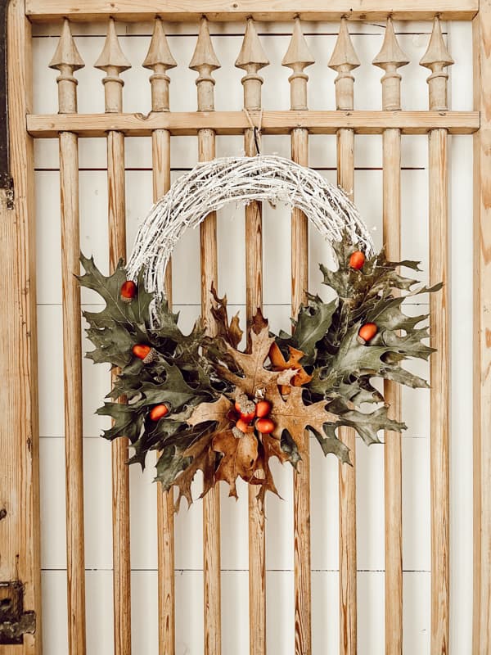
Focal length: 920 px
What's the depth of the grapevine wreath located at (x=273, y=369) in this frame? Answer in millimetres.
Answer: approximately 1130 mm
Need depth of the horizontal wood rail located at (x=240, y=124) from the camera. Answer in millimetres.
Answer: approximately 1185 mm
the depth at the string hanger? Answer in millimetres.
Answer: approximately 1187 mm
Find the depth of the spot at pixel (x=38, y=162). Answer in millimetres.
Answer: approximately 1237 mm
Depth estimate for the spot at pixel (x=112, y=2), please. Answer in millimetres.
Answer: approximately 1187 mm
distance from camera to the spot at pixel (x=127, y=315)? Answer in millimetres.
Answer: approximately 1141 mm
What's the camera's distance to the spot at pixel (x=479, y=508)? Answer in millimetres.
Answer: approximately 1209 mm
